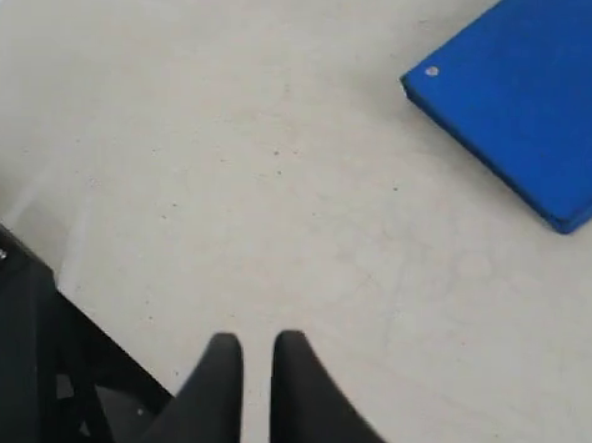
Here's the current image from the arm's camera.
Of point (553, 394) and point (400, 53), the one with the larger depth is point (400, 53).
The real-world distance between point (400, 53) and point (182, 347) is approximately 272 mm.
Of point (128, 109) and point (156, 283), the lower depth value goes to point (156, 283).
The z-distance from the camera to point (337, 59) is 505 mm.
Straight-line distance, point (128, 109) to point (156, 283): 227 mm.
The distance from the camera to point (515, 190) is 360 mm.
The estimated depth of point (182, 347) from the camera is 420 mm.
